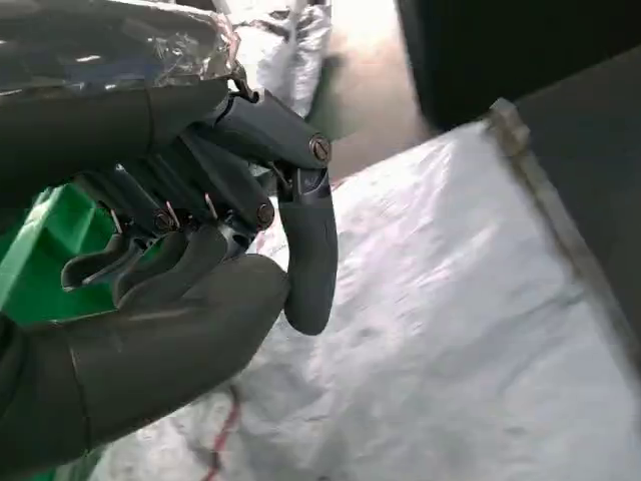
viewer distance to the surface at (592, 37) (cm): 27.5
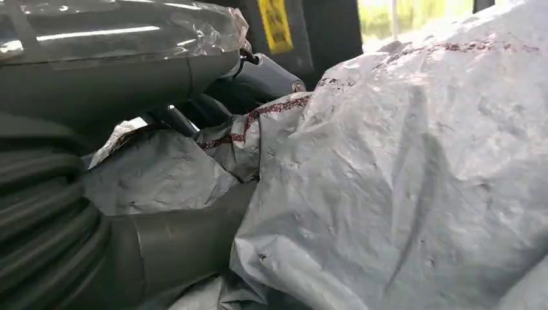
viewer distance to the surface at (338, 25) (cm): 26.2
